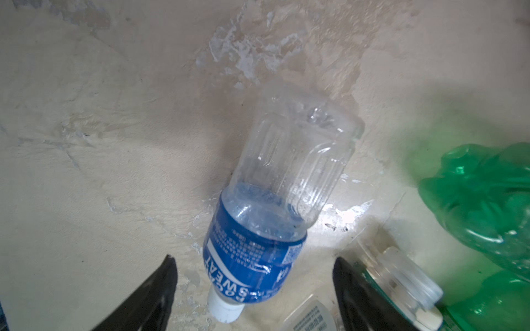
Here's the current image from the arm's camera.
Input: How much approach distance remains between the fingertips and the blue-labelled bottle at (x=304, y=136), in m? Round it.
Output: 0.08 metres.
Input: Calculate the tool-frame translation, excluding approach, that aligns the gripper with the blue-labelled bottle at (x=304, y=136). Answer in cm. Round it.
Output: You'd move 4 centimetres right and 4 centimetres up.
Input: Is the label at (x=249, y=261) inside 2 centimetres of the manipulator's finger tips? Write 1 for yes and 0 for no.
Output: 1
